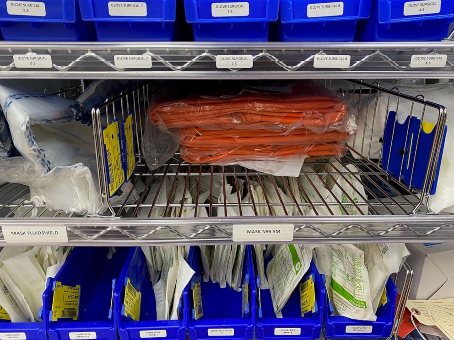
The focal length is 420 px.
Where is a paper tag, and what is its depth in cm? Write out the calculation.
Position in the image: (113, 157)
Opposite edges: (111, 123), (112, 195)
Size in pixels = sqrt((112 - 111)^2 + (195 - 123)^2) = 72 px
Physical size ≈ 11.8 cm
Distance from the camera = focal length * physical size / size in pixels = 420 * 11.8 / 72 = 68.8 cm
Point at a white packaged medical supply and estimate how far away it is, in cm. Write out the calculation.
Position in the image: (346, 279)
Opposite edges: (331, 245), (364, 320)
Size in pixels = sqrt((364 - 331)^2 + (320 - 245)^2) = 82 px
Physical size ≈ 15.2 cm
Distance from the camera = focal length * physical size / size in pixels = 420 * 15.2 / 82 = 77.9 cm
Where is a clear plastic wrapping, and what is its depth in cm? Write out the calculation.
Position in the image: (253, 124)
Opposite edges: (149, 128), (352, 119)
Size in pixels = sqrt((352 - 149)^2 + (128 - 119)^2) = 203 px
Physical size ≈ 37.7 cm
Distance from the camera = focal length * physical size / size in pixels = 420 * 37.7 / 203 = 78.0 cm
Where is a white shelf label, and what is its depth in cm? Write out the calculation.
Position in the image: (262, 232)
Opposite edges: (232, 233), (293, 232)
Size in pixels = sqrt((293 - 232)^2 + (233 - 232)^2) = 61 px
Physical size ≈ 9.6 cm
Distance from the camera = focal length * physical size / size in pixels = 420 * 9.6 / 61 = 66.1 cm
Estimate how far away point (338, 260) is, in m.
0.80
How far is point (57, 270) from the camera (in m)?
0.78
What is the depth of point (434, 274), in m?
0.84
